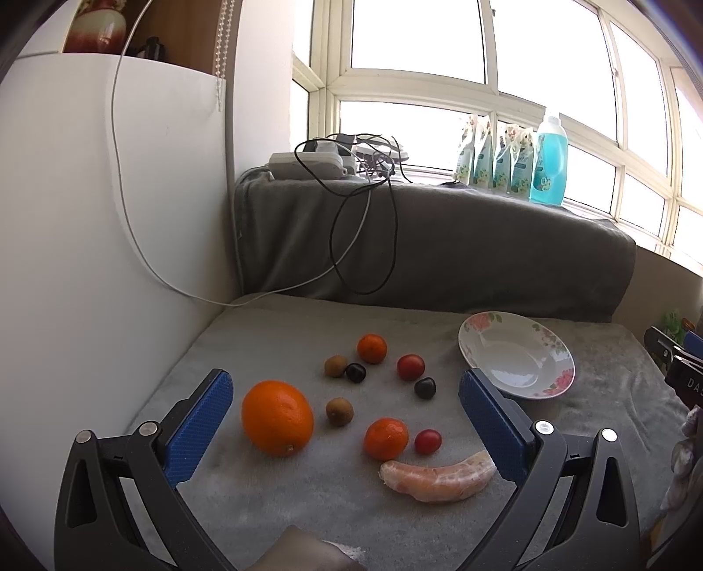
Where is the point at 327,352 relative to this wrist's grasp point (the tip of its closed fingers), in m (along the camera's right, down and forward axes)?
(-0.023, 0.043, 0.211)

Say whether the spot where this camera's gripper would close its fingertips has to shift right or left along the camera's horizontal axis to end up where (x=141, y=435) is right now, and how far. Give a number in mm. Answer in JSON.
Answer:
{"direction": "left", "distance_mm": 62}

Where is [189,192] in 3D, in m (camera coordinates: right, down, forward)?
(-0.216, -0.138, 0.309)

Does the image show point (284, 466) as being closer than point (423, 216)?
Yes

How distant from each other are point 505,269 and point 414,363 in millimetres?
251

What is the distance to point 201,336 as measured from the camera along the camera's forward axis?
1.155 feet

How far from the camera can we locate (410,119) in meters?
0.964

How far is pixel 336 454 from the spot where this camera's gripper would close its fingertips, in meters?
0.141

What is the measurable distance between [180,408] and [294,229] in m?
0.376

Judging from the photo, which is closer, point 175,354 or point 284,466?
point 284,466

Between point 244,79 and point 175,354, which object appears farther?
point 244,79

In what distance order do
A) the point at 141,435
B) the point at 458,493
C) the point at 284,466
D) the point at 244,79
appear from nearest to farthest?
the point at 141,435 < the point at 458,493 < the point at 284,466 < the point at 244,79

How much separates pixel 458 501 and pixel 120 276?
0.385m

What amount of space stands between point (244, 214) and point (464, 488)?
457mm

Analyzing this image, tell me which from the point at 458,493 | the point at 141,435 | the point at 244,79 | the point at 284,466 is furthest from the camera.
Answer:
the point at 244,79

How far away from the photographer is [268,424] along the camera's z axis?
19.2 cm

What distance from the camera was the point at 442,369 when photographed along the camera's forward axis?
314 mm

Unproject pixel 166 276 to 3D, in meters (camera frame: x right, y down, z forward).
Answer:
(-0.228, -0.019, 0.288)

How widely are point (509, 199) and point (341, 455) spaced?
1.449 feet

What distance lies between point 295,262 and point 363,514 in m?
0.379

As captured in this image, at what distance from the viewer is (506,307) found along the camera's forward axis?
0.434 metres

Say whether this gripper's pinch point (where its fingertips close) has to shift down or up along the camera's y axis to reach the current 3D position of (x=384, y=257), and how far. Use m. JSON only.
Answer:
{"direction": "up", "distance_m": 0.090}

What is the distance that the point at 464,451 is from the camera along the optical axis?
20.9cm

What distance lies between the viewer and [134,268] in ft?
0.750

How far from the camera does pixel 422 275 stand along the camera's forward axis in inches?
16.96

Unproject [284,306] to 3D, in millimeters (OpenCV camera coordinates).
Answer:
(-100, 24, 427)

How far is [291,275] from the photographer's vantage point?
462 millimetres
